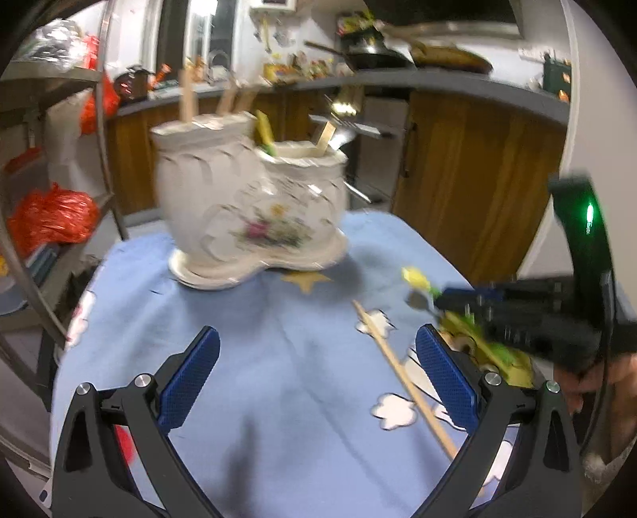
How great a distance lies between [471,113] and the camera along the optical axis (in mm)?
355

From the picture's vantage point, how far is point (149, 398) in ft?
0.184

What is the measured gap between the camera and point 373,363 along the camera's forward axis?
0.559ft

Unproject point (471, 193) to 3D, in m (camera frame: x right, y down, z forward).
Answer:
(0.324, -0.142, 0.421)

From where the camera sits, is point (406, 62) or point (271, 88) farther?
point (271, 88)

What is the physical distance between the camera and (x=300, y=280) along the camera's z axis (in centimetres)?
24.1

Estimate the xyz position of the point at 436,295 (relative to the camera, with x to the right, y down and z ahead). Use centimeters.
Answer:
(10.7, 3.0, 19.8)

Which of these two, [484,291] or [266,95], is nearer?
[484,291]

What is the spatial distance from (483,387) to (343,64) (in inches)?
74.85

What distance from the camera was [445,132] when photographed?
0.433 m

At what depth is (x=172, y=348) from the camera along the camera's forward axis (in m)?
0.160

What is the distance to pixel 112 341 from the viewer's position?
147 mm

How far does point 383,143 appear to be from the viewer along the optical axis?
0.637 metres

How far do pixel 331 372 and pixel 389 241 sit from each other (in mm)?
202

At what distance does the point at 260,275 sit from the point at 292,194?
92 mm

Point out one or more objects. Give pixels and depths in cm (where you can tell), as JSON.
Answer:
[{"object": "metal shelf rack", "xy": [100, 132]}, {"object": "white floral ceramic holder", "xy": [247, 199], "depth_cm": 17.6}]

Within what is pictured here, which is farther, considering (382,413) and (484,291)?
(484,291)

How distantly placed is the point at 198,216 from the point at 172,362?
0.115 meters
